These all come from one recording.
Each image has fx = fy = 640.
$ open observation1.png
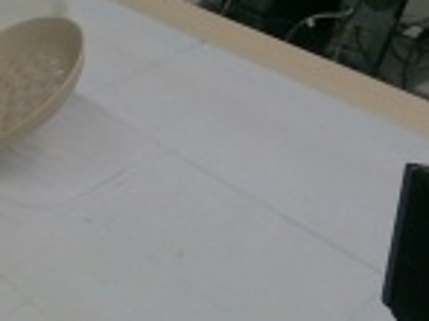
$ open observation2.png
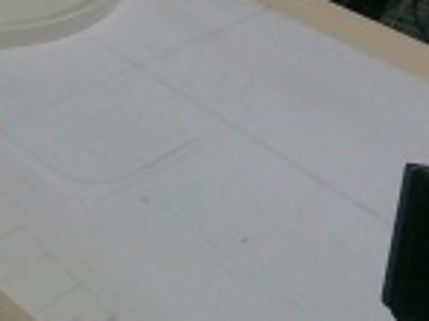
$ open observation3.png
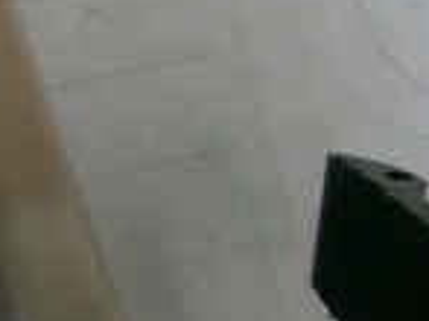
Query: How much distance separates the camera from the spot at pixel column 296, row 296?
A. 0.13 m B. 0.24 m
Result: A.
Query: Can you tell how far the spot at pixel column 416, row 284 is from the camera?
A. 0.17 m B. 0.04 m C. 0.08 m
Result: C.
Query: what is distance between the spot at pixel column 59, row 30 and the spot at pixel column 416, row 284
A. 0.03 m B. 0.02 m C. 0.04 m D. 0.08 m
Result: D.
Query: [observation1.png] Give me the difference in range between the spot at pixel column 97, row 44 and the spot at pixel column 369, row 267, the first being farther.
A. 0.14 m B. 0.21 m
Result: A.
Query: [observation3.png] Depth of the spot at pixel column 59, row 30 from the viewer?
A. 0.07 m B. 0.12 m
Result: B.
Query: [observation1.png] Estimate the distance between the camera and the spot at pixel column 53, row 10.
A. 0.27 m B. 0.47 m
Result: B.
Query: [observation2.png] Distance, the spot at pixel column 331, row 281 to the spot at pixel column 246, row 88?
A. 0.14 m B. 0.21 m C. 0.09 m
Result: A.
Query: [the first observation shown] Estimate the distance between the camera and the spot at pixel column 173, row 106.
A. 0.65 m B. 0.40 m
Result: B.
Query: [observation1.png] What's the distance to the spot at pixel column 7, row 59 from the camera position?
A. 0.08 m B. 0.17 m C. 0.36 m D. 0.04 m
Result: C.
